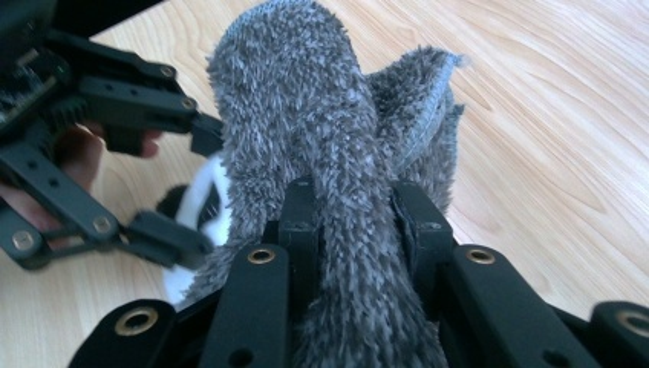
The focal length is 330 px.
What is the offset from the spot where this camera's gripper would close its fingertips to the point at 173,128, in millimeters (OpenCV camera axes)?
(-85, -35, 56)

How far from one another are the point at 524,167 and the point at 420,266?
0.637 ft

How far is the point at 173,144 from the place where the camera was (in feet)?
0.91

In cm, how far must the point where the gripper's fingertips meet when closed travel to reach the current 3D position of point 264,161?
3.3

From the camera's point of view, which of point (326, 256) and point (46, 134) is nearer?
point (326, 256)

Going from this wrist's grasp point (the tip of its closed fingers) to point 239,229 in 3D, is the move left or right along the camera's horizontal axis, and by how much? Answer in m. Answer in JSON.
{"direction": "left", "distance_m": 0.036}

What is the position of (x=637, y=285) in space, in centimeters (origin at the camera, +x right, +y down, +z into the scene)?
(18.0, 5.8, 18.9)

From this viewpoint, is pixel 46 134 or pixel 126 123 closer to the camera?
pixel 46 134

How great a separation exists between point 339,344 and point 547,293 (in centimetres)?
18.3

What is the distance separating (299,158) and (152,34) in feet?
1.07

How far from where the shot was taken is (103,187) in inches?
10.62

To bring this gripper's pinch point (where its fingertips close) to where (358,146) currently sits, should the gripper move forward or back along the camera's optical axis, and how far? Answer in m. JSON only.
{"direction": "back", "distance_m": 0.021}

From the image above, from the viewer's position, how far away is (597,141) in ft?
0.75

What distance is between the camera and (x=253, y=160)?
0.12 metres

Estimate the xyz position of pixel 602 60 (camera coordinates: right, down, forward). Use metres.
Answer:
(0.215, -0.095, 0.254)

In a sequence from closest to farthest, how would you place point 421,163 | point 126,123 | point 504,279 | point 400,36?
point 504,279 → point 421,163 → point 126,123 → point 400,36

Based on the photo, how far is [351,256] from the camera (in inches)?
2.94

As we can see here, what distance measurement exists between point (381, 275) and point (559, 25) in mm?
312

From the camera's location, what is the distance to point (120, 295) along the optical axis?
23.0 cm

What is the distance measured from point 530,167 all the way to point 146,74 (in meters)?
0.24

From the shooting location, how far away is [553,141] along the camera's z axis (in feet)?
0.76

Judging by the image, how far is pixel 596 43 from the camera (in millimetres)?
261

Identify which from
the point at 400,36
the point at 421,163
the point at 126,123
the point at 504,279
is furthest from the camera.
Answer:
the point at 400,36

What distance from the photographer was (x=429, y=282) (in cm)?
7.6

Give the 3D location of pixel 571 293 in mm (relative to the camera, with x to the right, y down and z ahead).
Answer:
(144, 64, 192)
